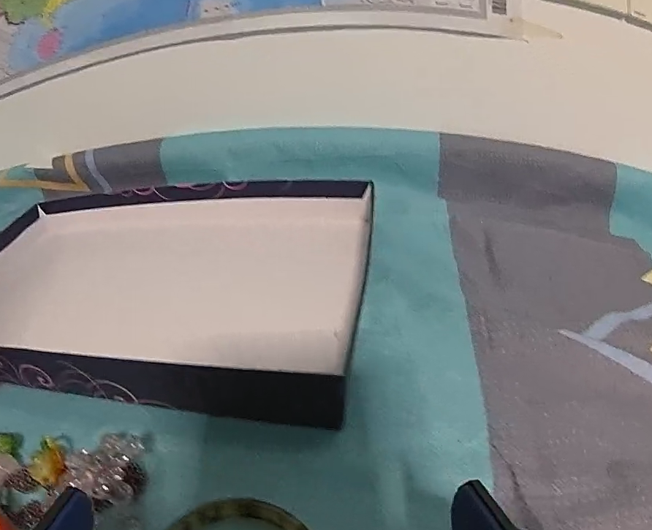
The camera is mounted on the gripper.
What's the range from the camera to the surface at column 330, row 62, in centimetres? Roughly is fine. 36
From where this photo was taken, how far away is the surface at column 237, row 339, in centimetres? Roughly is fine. 22
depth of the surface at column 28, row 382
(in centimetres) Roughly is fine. 19
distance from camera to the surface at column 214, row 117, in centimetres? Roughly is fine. 40
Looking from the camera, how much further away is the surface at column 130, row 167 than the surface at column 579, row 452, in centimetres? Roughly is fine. 26
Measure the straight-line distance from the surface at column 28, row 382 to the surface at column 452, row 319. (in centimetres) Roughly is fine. 23
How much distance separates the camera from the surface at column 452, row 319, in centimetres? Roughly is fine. 23
